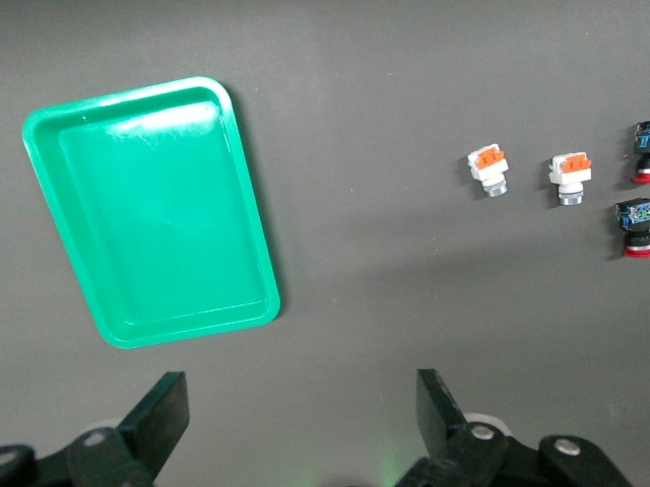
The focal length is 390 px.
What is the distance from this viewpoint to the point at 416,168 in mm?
520

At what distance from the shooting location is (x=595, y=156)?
0.514 metres

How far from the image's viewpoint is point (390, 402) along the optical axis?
24.49 inches

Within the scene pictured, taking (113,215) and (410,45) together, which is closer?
(410,45)

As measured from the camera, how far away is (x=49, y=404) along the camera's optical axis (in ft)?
2.043

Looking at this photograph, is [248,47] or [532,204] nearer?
[248,47]

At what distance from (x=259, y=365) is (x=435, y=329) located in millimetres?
272

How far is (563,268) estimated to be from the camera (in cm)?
55.8

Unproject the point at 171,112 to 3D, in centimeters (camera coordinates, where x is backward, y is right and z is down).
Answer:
(-49.9, -20.0, -17.3)

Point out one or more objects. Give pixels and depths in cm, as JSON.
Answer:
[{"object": "white-grey buttons", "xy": [488, 169], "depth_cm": 49.0}, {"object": "tray", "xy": [152, 213], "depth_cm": 53.5}]

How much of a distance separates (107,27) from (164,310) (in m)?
0.375

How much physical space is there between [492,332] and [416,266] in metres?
0.159

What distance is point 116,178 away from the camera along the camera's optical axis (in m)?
0.522

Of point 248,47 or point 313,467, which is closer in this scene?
point 248,47

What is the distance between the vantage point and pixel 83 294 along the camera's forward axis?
1.869 ft

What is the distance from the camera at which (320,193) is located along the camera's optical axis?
1.734ft

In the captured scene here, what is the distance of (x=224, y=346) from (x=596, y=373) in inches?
22.69

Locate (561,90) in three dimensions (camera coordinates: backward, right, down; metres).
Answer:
(-0.491, 0.294, -0.198)
